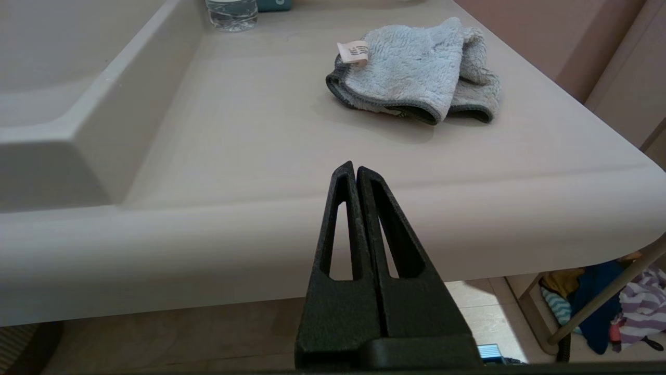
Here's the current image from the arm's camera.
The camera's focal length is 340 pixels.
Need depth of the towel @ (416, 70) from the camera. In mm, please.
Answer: 264 millimetres
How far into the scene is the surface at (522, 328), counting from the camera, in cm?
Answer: 97.9 centimetres
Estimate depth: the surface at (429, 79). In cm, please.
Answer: 25.9 centimetres
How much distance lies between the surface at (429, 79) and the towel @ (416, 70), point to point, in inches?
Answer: 0.5 inches
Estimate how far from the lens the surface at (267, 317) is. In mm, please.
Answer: 977 millimetres
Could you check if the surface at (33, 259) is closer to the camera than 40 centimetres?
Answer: yes
